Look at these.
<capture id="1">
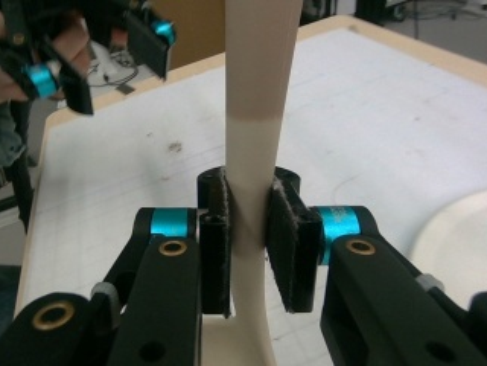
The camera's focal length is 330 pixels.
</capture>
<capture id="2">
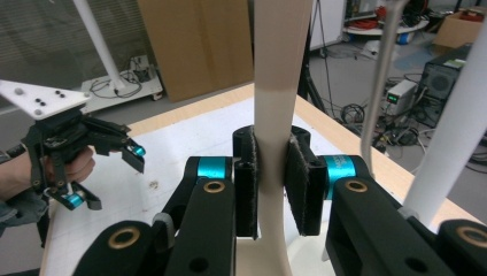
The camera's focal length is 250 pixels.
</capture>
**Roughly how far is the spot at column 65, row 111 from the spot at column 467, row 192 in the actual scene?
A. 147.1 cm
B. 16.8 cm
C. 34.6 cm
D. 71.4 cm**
A

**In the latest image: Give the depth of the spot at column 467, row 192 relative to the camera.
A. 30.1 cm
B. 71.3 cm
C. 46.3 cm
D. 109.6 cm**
D

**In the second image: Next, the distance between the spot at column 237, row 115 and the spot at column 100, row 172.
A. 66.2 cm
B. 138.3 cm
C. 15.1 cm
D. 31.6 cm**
D

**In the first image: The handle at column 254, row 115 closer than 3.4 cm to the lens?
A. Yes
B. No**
B

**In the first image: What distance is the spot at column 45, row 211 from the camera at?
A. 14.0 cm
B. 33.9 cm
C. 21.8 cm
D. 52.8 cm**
B

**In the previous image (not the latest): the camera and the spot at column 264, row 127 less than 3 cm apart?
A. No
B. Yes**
A

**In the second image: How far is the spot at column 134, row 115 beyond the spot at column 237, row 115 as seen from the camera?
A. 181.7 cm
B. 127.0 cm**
B

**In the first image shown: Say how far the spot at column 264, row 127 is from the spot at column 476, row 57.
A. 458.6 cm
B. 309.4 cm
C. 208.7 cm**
C

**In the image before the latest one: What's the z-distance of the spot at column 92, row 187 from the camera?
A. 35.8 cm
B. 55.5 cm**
A

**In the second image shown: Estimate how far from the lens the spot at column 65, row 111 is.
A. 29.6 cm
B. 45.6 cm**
A

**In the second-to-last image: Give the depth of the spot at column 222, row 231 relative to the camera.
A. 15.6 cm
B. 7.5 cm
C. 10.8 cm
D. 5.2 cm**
B

